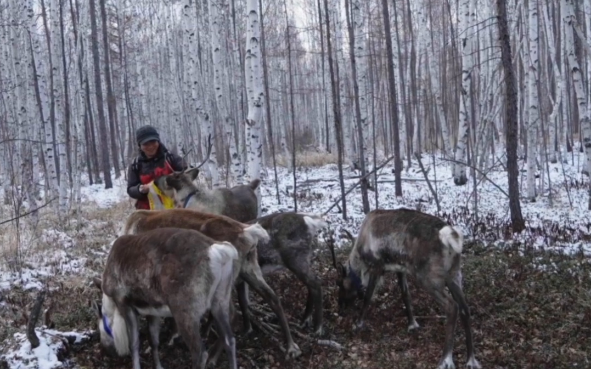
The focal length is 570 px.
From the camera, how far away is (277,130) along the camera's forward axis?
123 feet

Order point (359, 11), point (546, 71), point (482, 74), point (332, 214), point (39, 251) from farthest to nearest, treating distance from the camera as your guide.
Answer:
1. point (546, 71)
2. point (482, 74)
3. point (359, 11)
4. point (332, 214)
5. point (39, 251)

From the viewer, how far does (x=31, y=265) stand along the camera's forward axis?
27.8ft

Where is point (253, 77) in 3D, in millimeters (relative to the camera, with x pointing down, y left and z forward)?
(-1957, 776, 10229)

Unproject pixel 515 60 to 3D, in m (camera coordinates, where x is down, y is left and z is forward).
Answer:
(-2.32, -4.08, 10.68)

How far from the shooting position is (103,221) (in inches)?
500

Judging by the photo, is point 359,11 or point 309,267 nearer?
point 309,267

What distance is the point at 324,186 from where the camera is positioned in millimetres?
16931

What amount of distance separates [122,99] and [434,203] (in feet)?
64.4

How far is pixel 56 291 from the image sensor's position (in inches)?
279

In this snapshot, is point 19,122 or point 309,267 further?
point 19,122

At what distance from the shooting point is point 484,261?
838cm

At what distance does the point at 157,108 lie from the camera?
33202 mm

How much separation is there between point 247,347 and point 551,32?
20970 mm

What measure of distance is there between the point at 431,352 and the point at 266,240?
1.93 meters

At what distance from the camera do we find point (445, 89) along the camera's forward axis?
82.8 feet

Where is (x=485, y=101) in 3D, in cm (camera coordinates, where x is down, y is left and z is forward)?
(-176, -399, 1208)

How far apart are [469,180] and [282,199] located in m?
6.02

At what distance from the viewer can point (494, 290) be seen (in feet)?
23.5

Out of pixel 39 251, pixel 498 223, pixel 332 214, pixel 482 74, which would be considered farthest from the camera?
pixel 482 74

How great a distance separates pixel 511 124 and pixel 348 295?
5000 millimetres

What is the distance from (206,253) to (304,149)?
29.0 m

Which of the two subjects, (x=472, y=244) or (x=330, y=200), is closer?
(x=472, y=244)
